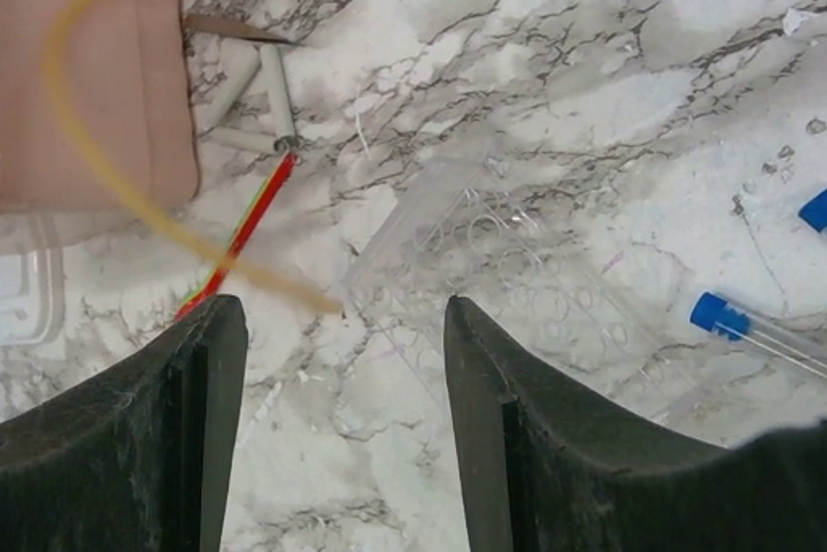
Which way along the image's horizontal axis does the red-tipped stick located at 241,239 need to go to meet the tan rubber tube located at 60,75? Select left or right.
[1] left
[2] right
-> [1]
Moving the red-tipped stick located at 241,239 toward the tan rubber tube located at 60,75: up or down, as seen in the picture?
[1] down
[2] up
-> [2]
